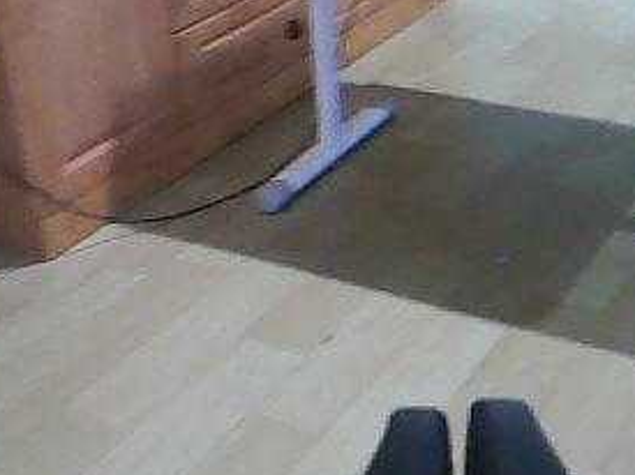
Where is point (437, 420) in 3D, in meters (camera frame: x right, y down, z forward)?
(0.012, 0.018, 0.113)

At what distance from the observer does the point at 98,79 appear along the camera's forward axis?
79.26 inches

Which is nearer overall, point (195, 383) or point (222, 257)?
point (195, 383)

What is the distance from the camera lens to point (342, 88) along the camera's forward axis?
2609 millimetres

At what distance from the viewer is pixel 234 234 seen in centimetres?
205.4

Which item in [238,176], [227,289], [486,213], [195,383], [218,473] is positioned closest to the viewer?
[218,473]

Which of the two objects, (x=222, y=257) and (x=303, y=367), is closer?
(x=303, y=367)

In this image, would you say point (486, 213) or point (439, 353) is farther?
point (486, 213)

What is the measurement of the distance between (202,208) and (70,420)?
608 mm

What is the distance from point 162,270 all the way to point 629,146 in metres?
0.961

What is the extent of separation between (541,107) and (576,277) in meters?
0.701

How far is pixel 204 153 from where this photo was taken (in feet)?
7.604

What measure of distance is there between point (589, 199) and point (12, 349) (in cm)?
101.9

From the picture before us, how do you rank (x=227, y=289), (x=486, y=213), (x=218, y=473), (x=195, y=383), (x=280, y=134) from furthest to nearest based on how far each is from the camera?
(x=280, y=134), (x=486, y=213), (x=227, y=289), (x=195, y=383), (x=218, y=473)

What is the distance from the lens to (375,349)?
1720 mm

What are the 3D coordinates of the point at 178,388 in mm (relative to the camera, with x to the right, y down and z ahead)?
(-194, 216, 1682)

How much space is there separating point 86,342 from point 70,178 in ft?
1.117

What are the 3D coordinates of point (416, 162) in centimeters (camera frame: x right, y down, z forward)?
(19.7, -14.8, 225.7)

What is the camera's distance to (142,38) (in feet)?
6.824

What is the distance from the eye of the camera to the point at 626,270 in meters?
1.852

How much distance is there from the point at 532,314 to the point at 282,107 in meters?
0.949

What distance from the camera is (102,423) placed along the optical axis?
5.340ft

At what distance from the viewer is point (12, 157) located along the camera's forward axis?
1943mm
